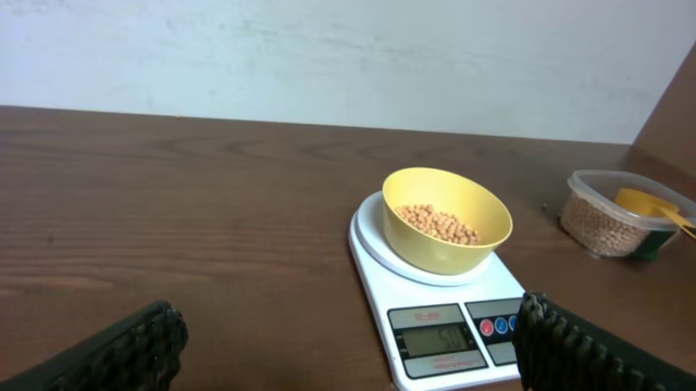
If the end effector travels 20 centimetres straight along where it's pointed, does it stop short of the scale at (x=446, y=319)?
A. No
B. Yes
A
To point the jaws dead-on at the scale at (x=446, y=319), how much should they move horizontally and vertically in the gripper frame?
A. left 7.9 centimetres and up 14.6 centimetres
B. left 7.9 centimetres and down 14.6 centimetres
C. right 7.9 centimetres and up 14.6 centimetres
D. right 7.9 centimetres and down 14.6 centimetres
D
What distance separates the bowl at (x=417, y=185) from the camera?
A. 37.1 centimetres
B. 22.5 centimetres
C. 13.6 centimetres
A
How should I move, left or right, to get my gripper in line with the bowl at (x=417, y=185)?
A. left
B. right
B
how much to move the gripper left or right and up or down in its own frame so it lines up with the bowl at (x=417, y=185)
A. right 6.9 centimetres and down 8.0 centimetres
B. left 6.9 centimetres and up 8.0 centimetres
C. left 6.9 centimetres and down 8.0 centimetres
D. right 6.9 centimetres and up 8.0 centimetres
A
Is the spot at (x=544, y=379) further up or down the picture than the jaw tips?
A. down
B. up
A
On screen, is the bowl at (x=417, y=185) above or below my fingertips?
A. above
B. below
A
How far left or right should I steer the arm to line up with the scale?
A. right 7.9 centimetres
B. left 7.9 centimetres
A
